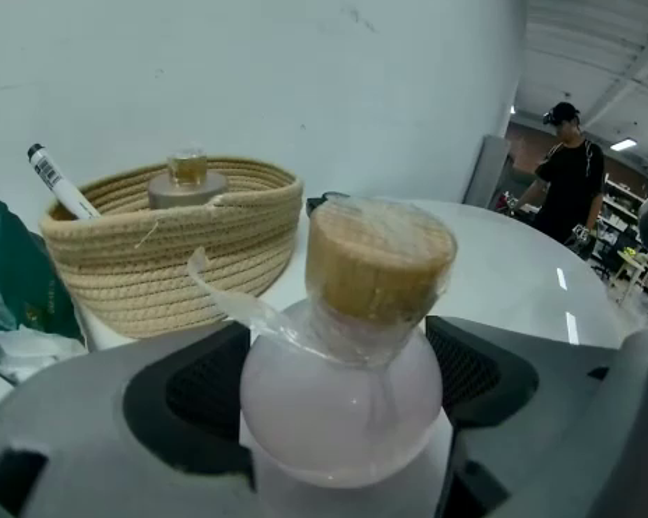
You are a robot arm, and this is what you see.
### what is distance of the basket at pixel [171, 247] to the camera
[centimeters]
10.9 centimeters

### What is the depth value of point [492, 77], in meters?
0.539 meters

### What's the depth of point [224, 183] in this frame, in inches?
6.3 inches

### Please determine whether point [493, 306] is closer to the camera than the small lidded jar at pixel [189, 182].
No

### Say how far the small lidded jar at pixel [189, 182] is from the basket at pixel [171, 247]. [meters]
0.064 meters

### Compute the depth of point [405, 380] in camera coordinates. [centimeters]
8.3 centimeters

